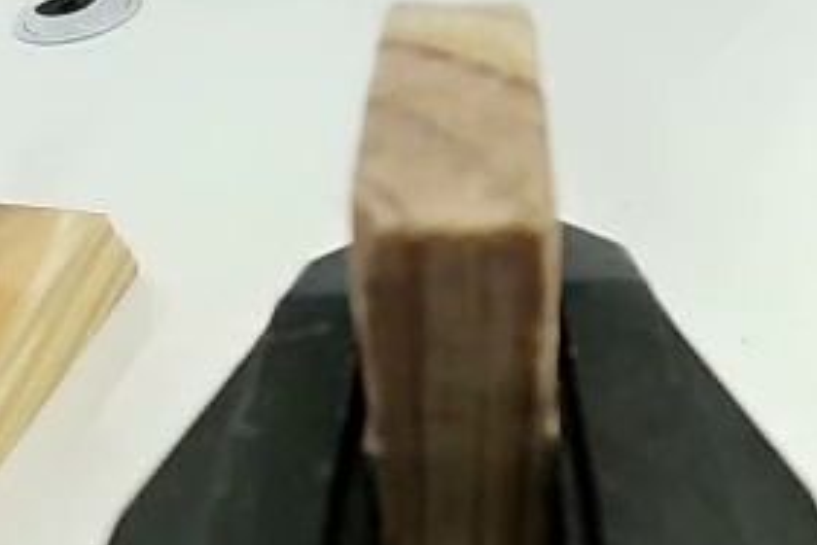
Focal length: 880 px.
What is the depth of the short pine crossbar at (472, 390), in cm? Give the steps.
Physical size: about 1.4 cm
Endpoints: (363, 390), (558, 390)
Size in the image = 558 - 363 = 195 px
Depth = focal length * physical size / size in the image = 880 * 1.4 / 195 = 6.3 cm
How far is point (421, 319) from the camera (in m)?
0.06
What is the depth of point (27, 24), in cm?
42.0
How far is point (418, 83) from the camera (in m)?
0.07
